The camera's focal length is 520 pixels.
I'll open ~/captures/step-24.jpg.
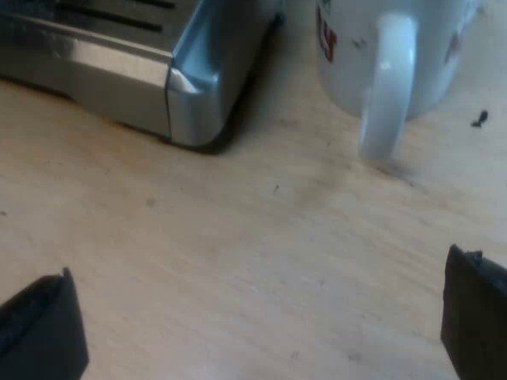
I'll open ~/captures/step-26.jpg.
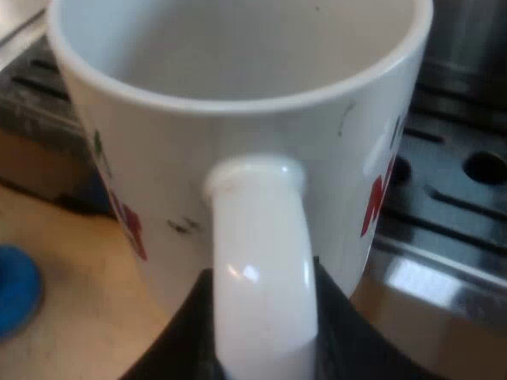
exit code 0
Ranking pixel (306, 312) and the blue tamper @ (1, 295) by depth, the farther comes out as the blue tamper @ (1, 295).
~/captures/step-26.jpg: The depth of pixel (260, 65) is eighteen centimetres.
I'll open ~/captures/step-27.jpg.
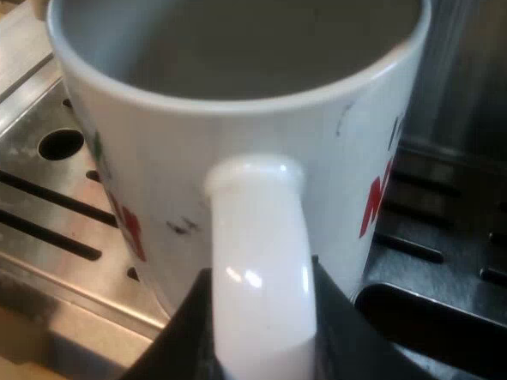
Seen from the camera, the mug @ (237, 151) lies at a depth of ten centimetres.
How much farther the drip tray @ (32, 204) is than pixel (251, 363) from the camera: thirteen centimetres.
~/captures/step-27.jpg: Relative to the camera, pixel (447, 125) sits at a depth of twenty-one centimetres.
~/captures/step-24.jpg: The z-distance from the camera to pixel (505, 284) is nine centimetres.
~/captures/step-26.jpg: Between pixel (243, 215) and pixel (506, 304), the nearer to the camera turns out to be pixel (243, 215).
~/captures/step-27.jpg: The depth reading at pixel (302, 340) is eight centimetres.
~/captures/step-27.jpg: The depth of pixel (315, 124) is ten centimetres.
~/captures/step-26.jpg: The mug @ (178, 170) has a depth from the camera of eleven centimetres.
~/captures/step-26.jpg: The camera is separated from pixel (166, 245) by thirteen centimetres.
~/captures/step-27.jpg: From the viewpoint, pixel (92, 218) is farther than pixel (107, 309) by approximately three centimetres.
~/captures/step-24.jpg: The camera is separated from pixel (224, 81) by twenty-seven centimetres.
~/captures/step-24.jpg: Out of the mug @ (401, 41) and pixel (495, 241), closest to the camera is the mug @ (401, 41).
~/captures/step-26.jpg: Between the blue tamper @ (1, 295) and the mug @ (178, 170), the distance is eighteen centimetres.
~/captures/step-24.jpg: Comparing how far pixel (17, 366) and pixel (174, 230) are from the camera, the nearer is pixel (17, 366).
